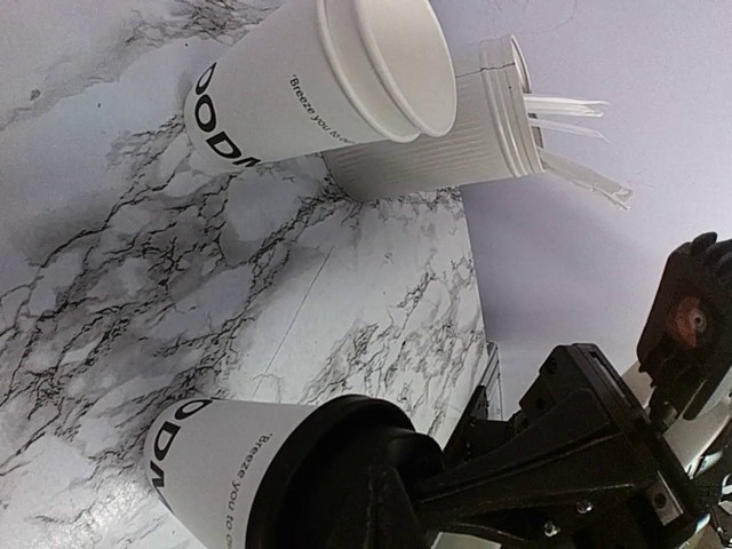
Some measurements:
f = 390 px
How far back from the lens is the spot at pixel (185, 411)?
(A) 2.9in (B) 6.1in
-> (B)
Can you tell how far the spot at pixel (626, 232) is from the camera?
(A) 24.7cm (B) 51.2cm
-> (B)
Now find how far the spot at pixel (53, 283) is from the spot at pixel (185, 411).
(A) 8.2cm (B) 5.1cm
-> (A)
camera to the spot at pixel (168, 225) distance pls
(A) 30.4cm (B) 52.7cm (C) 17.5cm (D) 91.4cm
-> (C)
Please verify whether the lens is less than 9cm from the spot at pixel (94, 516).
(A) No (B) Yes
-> (A)
